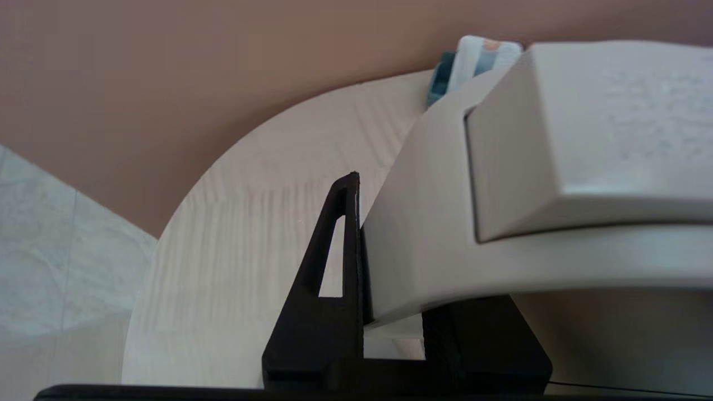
Weighing pixel <101, 310> against pixel <369, 65> for camera distance, the nearer is pixel <369, 65>.
Between pixel <60, 299> and pixel <272, 304>, the nearer to the camera turns out to be pixel <272, 304>.
Pixel <330, 116> sits 51.1 cm from the camera.
distance from pixel <101, 310> to pixel <369, 65> is roughly 117.6 cm
The photo places pixel <339, 153> at a depth of 48.2 cm.
In camera coordinates, pixel <66, 211> has a depth of 131.6 cm.
The distance of pixel <60, 299> from pixel <66, 211> is about 32.8 cm.
